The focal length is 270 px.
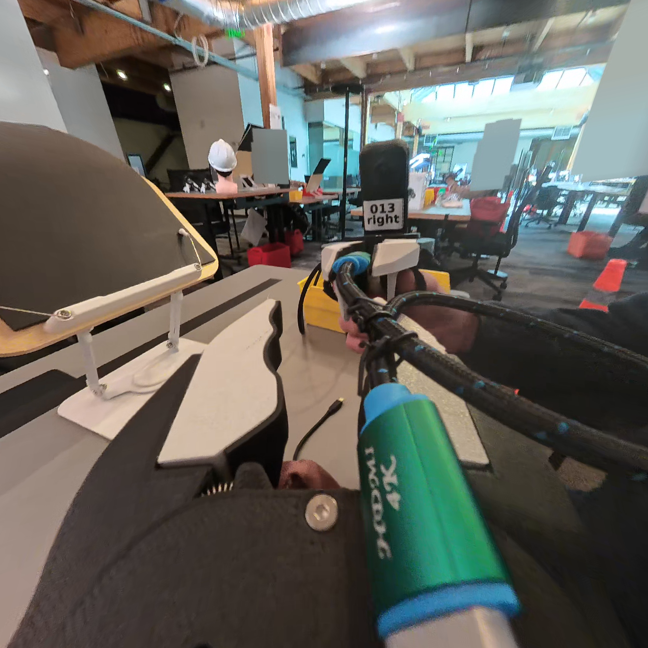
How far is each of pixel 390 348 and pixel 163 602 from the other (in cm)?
7.3

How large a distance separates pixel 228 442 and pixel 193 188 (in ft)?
9.868

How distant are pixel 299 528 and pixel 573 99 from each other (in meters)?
7.780

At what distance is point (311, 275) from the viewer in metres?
0.458

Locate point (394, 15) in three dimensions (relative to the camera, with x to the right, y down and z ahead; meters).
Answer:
(0.825, -3.640, 3.203)

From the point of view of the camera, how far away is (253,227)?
3751 mm

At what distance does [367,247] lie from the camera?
0.813ft

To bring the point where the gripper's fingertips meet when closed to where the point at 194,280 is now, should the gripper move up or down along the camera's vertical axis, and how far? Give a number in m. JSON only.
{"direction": "up", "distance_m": 0.061}

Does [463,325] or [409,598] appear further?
[463,325]

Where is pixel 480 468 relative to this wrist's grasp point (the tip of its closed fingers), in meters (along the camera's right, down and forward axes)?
(0.034, 0.042, -0.083)

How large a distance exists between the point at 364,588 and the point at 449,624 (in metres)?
0.012

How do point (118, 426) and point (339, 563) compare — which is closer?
point (339, 563)

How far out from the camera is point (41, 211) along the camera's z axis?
0.347 metres

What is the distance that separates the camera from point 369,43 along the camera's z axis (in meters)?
3.447

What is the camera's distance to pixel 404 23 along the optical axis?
321.1 centimetres

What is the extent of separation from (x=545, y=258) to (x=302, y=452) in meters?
4.526

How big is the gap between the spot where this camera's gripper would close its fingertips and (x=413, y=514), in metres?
0.106

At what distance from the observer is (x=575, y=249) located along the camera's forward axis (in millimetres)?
3662

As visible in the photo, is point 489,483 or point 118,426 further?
point 118,426

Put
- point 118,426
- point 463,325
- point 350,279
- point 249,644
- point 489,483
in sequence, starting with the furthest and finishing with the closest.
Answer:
point 118,426 > point 463,325 > point 350,279 > point 489,483 > point 249,644

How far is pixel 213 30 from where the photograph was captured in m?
4.091

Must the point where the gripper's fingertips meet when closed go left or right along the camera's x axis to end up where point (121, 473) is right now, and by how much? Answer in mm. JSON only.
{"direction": "left", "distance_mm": 44}

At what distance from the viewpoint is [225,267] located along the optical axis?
3.233 m

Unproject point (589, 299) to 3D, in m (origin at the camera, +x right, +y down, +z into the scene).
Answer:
(1.083, -0.098, 1.110)

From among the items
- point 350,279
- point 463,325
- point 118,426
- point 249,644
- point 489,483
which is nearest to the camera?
point 249,644

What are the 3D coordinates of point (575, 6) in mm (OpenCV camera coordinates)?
(2461, -3112, 2662)

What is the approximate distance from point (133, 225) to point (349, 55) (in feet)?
15.509
